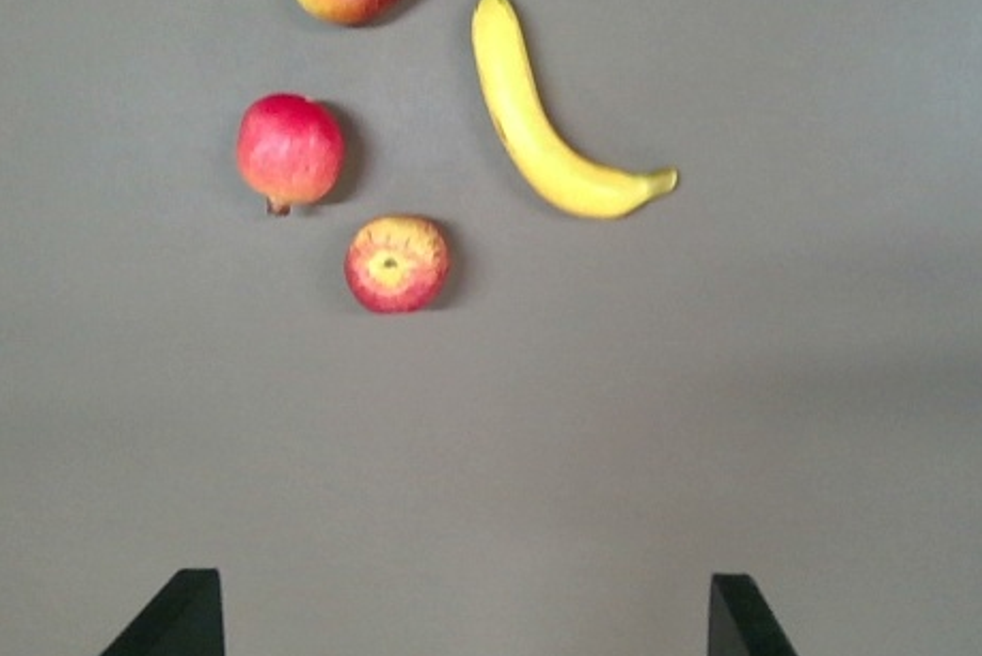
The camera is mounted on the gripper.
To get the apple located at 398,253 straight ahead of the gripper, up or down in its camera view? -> up
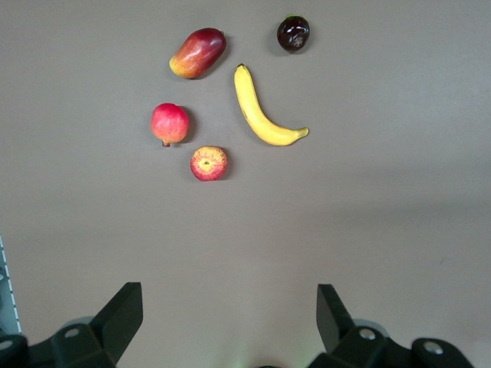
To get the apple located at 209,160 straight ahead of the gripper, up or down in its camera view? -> up
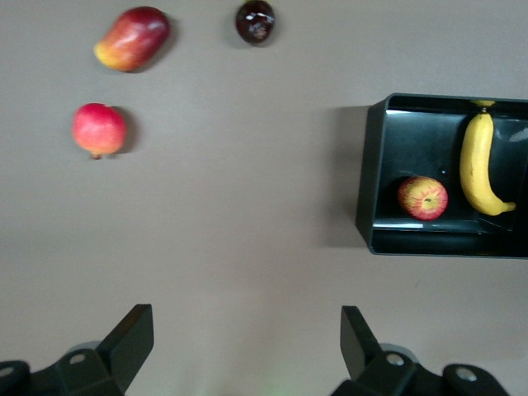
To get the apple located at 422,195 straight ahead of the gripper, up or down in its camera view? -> up
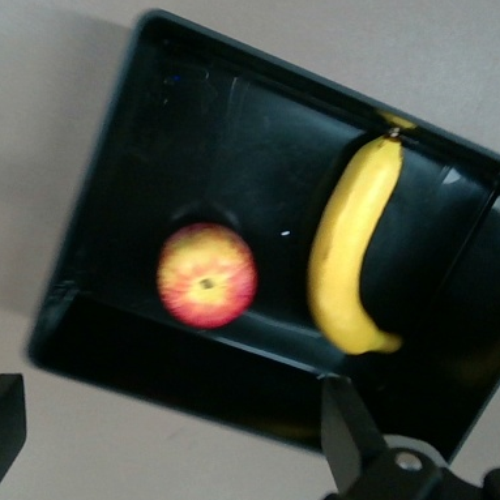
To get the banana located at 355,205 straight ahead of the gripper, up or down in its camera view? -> up
